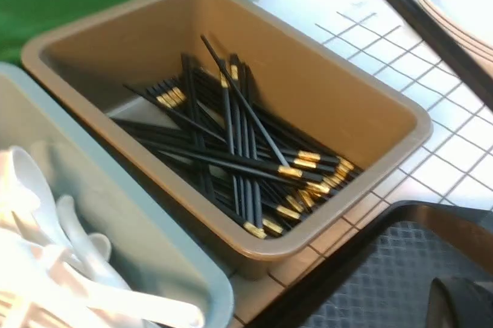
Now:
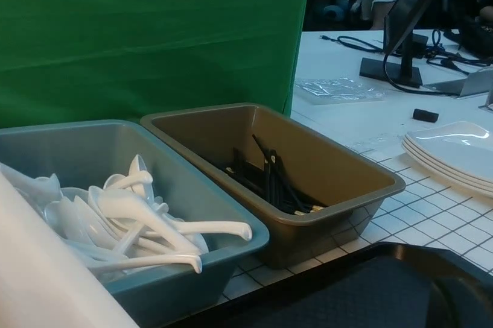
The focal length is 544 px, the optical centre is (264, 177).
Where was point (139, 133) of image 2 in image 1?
[19, 88]
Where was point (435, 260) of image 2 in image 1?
[470, 228]
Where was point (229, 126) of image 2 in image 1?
[167, 27]
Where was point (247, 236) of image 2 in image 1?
[196, 325]
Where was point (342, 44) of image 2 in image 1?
out of view
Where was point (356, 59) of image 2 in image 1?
out of view
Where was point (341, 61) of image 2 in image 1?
out of view
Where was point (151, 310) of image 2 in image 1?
out of view
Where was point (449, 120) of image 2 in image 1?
out of view
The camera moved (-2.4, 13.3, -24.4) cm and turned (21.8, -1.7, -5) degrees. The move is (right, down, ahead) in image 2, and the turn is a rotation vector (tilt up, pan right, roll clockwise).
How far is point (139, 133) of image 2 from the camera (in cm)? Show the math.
Same point in image 1: (19, 88)
Lens distortion: small
With the camera's turn undone = (19, 88) rotated by (-21.8, 1.7, 5) degrees = (37, 277)
Parallax in y = 277 - 133 = 144 px
Pixels from centre = 277 - 177 = 100 px
Depth = (focal length * move down - pixels from centre * move ahead) / parallax = (544 * 13.3 - 100 * (-24.4)) / 144 = (7235.2 - (-2440)) / 144 = 9675.2 / 144 = 67.2 cm
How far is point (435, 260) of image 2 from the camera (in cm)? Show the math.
Same point in image 1: (470, 228)
Lens distortion: small
With the camera's turn undone = (470, 228) rotated by (-21.8, 1.7, 5) degrees = (501, 481)
Parallax in y = 481 - 260 = 221 px
Pixels from centre = 481 - 177 = 304 px
Depth = (focal length * move down - pixels from centre * move ahead) / parallax = (544 * 13.3 - 304 * (-24.4)) / 221 = (7235.2 - (-7417.6)) / 221 = 14652.8 / 221 = 66.3 cm
